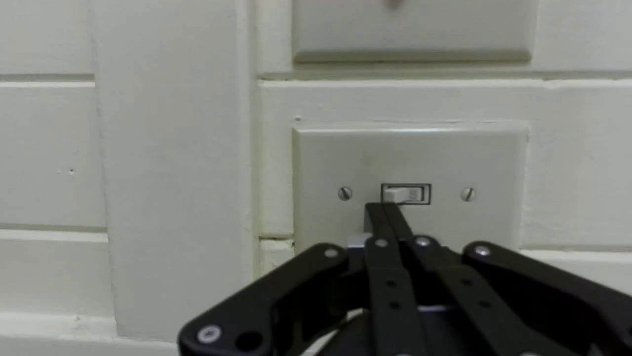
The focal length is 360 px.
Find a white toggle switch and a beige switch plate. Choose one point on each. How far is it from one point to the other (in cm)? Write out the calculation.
White toggle switch: at (405, 194), depth ≈ 17.5 cm
Beige switch plate: at (321, 158), depth ≈ 17.8 cm
Difference in the image plane ≈ 4.4 cm
Depth difference = 17.8 - 17.5 = 0.3 cm
Total distance = √(difference in the image plane² + depth difference²) = √(4.4² + 0.3²) = 4.4 cm
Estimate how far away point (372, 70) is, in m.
0.174
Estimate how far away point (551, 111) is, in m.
0.171
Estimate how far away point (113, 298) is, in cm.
18.9
